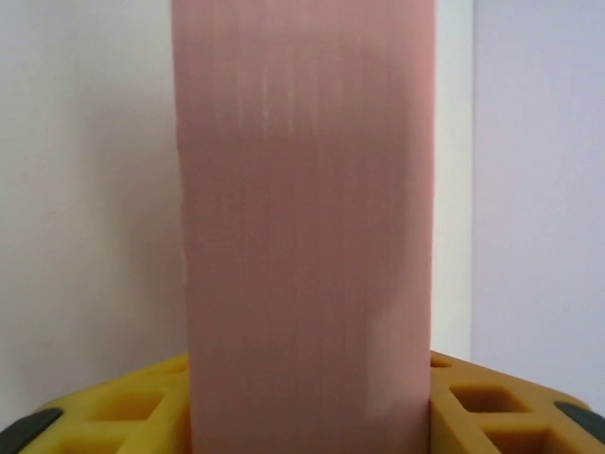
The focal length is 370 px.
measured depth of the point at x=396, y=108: 5.5 centimetres.
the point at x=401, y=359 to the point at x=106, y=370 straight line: 10.3 centimetres.
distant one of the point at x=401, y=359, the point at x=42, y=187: The point at x=42, y=187.
